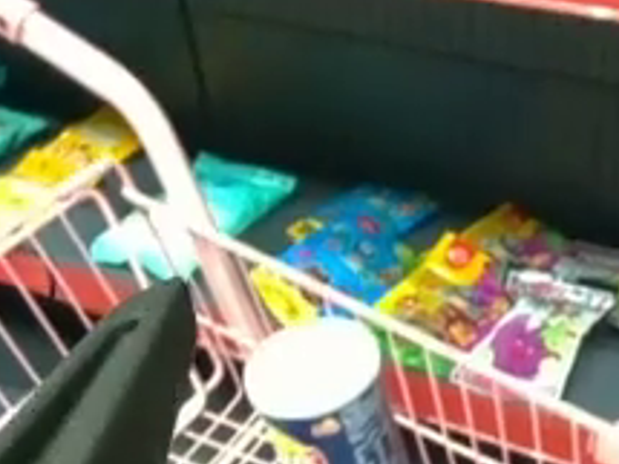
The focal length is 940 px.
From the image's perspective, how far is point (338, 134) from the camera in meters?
1.148

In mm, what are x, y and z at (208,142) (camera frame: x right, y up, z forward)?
(-121, 110, 1274)

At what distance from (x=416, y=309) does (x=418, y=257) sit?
0.107m

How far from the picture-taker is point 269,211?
3.673ft

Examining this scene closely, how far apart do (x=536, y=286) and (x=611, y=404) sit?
5.65 inches

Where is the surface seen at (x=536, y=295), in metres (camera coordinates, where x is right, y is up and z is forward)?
(0.218, -0.059, 0.876)

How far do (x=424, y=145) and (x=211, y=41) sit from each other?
0.937 feet

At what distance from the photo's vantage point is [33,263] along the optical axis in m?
1.104

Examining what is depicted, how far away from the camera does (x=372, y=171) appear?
1.149 m

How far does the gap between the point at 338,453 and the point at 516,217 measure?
61.9 cm

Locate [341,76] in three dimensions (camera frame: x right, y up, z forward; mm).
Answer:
(42, 173, 1101)

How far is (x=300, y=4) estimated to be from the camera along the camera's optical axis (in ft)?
3.547

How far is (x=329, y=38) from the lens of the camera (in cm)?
108.2

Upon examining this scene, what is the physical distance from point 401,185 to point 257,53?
22.3 centimetres

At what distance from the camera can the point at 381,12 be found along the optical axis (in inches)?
40.39

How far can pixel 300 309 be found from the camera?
0.932 metres

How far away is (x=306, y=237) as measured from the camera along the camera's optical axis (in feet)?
3.432
